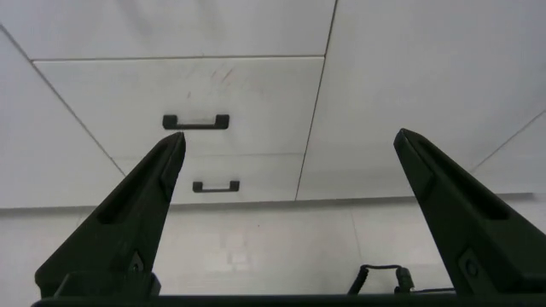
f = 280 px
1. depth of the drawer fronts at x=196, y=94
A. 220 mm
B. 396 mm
B.
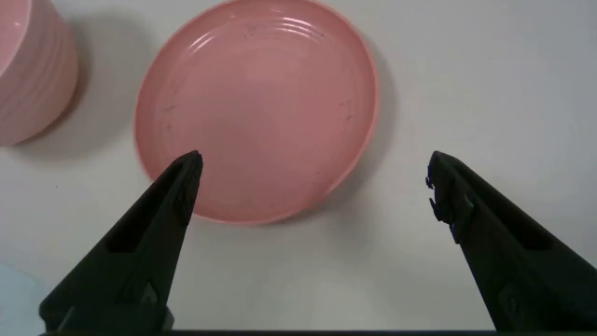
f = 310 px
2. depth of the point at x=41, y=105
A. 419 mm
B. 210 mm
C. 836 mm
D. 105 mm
B.
